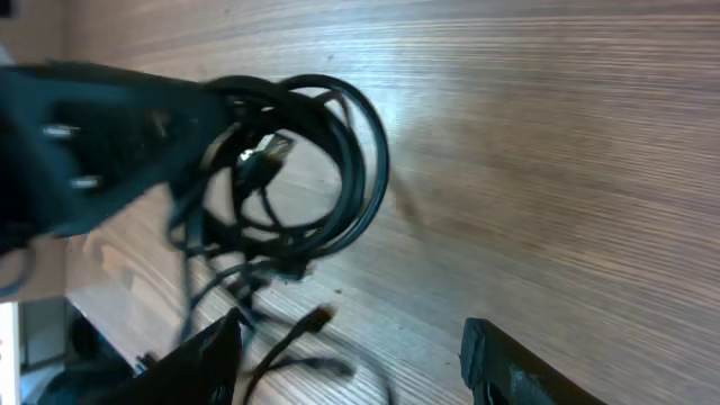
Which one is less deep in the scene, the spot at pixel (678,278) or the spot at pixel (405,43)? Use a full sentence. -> For the spot at pixel (678,278) versus the spot at pixel (405,43), closer to the camera is the spot at pixel (678,278).
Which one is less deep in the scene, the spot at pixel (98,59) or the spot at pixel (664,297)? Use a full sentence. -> For the spot at pixel (98,59) versus the spot at pixel (664,297), closer to the camera is the spot at pixel (664,297).
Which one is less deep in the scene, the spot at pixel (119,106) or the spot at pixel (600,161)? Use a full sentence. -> For the spot at pixel (119,106) versus the spot at pixel (600,161), closer to the camera is the spot at pixel (119,106).
